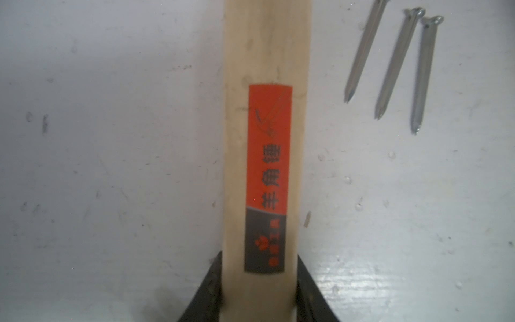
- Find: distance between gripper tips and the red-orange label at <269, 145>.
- About 6.4 centimetres.
